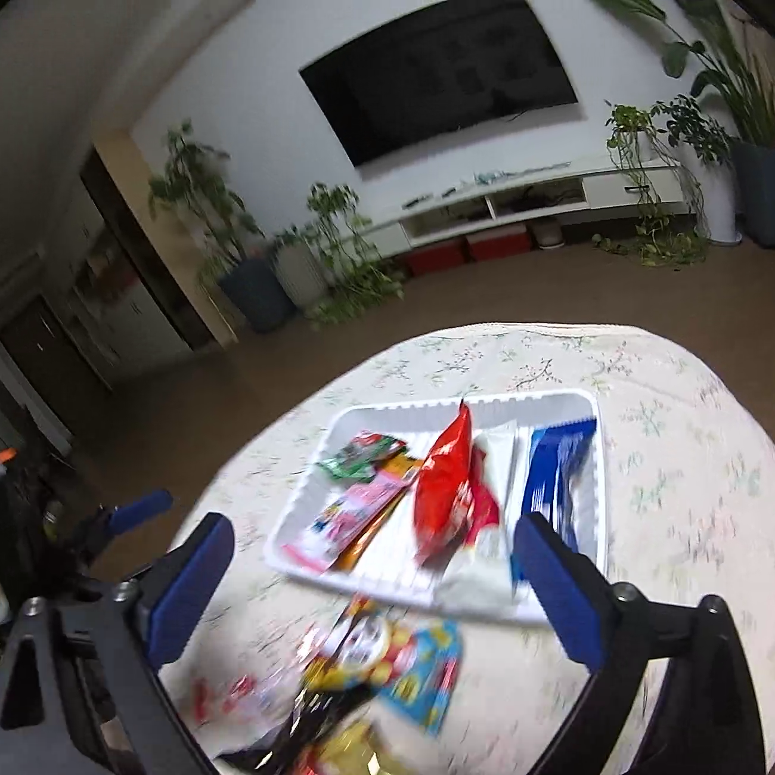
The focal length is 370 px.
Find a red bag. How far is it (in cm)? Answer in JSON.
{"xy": [442, 501], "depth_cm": 23.5}
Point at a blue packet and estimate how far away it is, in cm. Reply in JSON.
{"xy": [558, 448], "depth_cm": 24.5}
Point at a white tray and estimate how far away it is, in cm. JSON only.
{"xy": [386, 574], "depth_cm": 26.9}
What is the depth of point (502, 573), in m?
0.191
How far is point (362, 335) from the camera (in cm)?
174.1
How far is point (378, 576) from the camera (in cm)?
26.9
